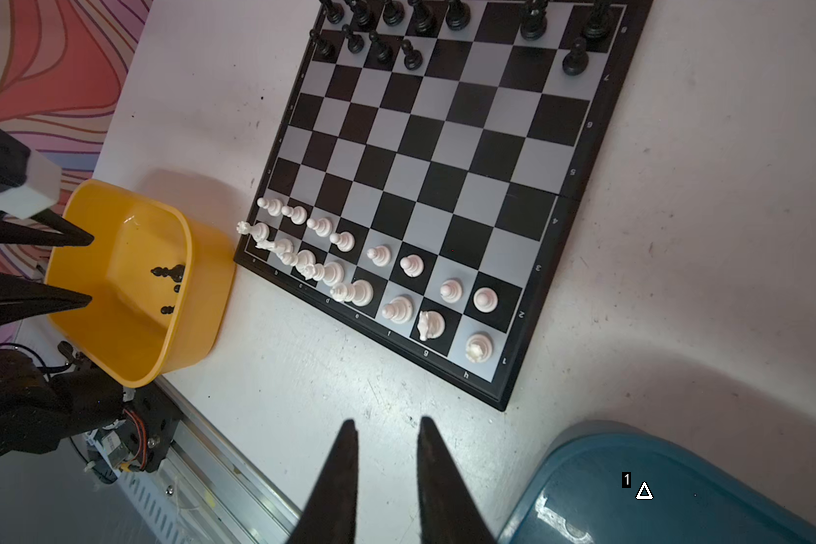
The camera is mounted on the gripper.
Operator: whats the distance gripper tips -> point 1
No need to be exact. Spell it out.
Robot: Two hundred six millimetres
